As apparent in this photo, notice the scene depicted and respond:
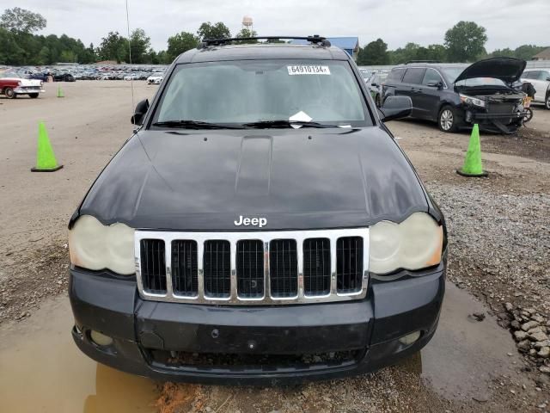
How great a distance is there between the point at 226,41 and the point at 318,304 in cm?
336

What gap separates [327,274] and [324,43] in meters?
2.89

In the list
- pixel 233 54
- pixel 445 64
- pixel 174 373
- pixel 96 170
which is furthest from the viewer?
pixel 445 64

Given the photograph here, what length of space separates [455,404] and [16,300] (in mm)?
3169

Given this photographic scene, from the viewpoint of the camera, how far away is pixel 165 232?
2102 millimetres

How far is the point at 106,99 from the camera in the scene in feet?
92.6

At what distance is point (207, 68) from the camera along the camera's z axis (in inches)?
146

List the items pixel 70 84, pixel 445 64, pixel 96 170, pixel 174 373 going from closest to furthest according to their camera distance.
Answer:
pixel 174 373
pixel 96 170
pixel 445 64
pixel 70 84

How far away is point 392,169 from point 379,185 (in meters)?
0.21

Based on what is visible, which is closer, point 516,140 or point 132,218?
point 132,218

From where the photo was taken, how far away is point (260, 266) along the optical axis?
6.83ft

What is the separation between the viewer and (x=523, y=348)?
296 centimetres

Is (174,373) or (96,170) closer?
(174,373)

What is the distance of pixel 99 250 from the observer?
2.22 meters

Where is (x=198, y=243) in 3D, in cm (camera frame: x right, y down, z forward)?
(-34, 17, 207)

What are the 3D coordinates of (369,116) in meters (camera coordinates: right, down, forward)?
(0.69, -0.65, 3.36)

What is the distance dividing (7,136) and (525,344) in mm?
12971

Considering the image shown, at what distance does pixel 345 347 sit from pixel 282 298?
35 cm

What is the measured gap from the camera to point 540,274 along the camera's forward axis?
3.89 metres

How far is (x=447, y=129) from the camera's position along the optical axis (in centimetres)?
1279

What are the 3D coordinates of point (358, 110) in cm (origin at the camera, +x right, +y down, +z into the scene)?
(62, -71, 340)

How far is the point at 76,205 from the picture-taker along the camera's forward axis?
5.95 metres
